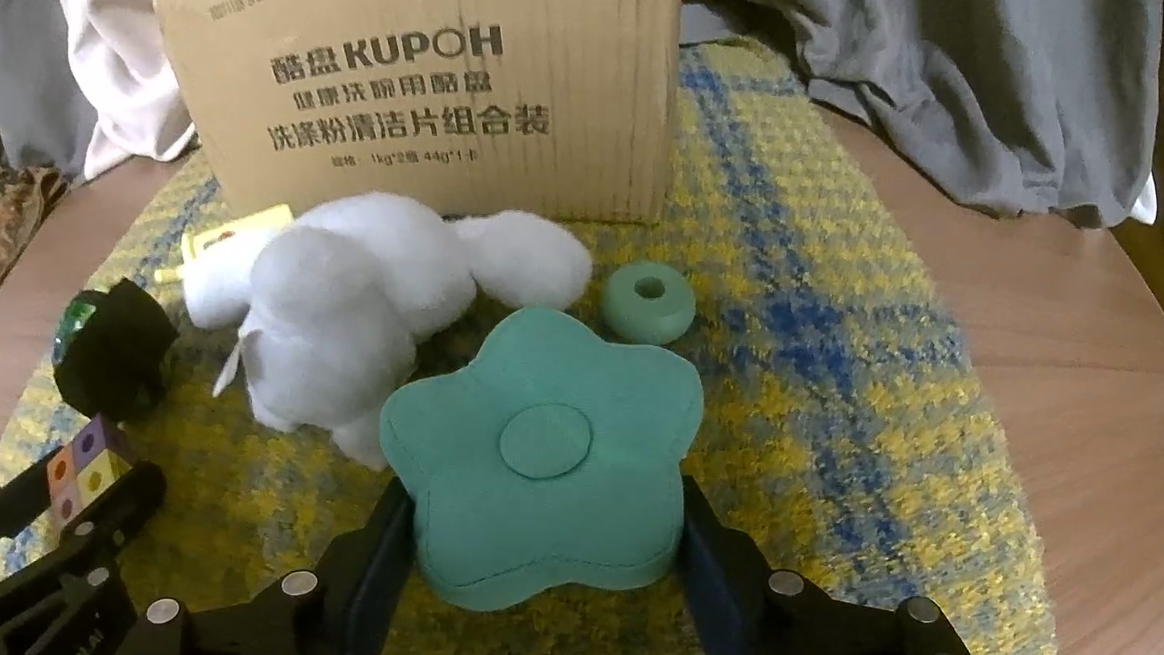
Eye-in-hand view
**Facing the same way as the lens, would the white plush toy be off to your left or right?**
Left.

**If you covered the left half of this photo with your hand, would most of the white plush toy still be visible?**
No.

